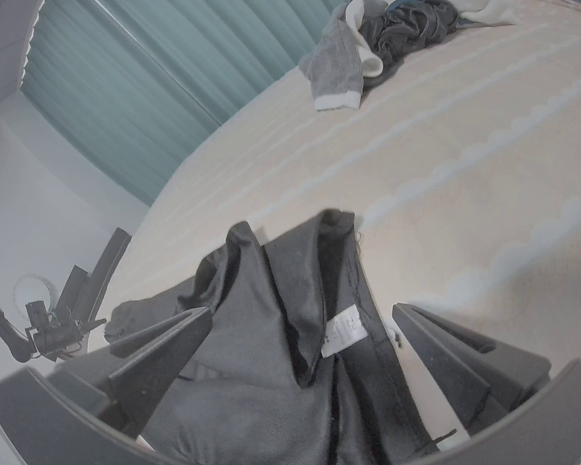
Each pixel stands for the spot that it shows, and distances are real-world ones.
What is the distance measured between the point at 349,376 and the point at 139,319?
0.393 m

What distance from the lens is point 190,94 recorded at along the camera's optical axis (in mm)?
1286

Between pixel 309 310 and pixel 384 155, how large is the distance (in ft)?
0.485

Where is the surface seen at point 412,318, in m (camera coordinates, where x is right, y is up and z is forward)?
(0.052, -0.039, 0.075)

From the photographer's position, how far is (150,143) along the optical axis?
1.619 meters

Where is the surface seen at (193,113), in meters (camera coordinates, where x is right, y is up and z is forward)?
(-0.844, 0.998, 1.416)

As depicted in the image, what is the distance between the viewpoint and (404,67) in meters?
0.220

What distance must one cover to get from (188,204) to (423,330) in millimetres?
563

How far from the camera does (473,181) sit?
0.100 metres

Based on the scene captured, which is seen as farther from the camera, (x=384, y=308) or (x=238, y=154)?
(x=238, y=154)

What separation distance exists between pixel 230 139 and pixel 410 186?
663 mm

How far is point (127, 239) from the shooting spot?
196.1 cm

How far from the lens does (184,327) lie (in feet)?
0.242

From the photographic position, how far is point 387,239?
0.414 feet

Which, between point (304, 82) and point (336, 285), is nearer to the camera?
point (336, 285)

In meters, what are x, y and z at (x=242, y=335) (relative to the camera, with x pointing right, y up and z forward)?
(-0.038, -0.081, 0.146)

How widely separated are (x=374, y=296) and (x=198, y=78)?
180.2 centimetres

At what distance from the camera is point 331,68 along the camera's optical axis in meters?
0.243

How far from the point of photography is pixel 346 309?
119 mm

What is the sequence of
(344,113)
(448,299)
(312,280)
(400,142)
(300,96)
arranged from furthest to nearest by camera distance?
1. (300,96)
2. (344,113)
3. (400,142)
4. (312,280)
5. (448,299)

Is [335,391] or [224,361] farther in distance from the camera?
[224,361]

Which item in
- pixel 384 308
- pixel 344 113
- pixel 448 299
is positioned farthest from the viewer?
pixel 344 113

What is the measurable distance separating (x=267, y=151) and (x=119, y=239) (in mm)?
2498
